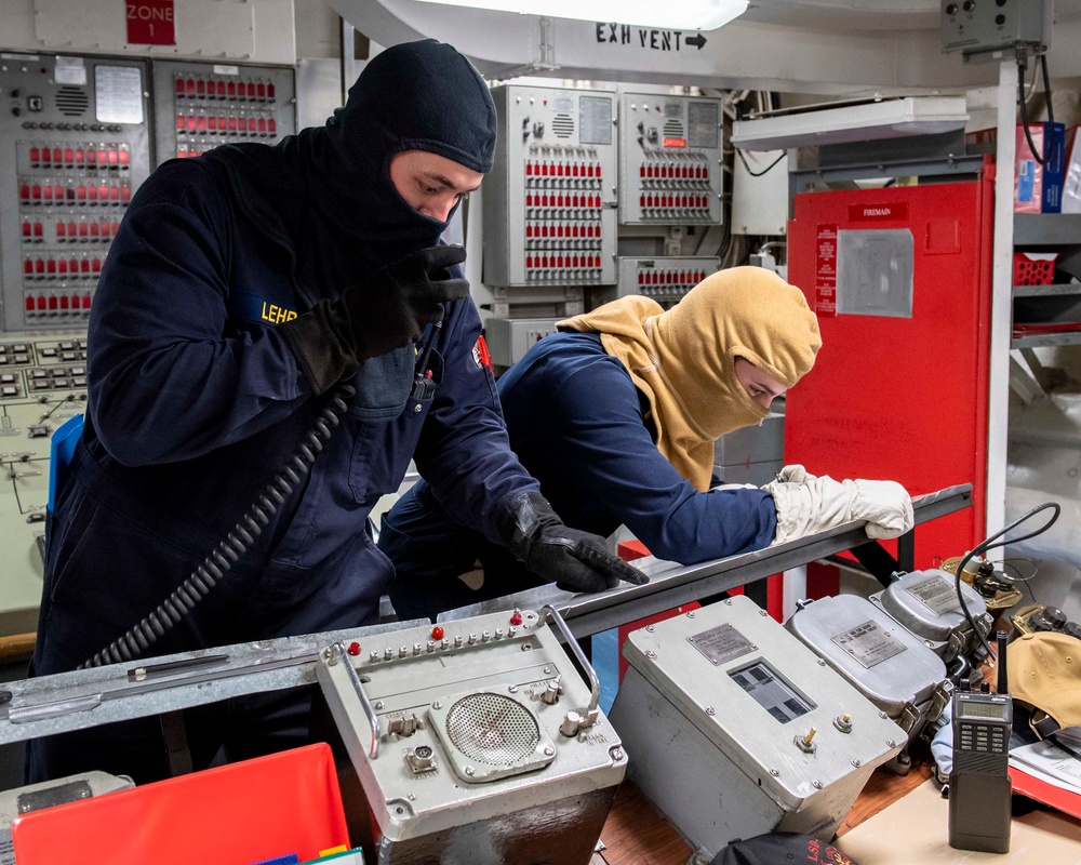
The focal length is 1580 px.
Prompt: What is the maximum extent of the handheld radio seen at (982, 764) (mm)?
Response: 249 mm

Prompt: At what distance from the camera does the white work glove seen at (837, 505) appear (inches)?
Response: 93.6 in

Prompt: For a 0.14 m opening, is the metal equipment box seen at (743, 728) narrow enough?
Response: No

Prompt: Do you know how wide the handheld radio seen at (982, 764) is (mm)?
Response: 61 mm

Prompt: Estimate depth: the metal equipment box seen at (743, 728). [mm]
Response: 1737 mm

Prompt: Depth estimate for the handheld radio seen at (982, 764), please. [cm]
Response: 178.3 cm

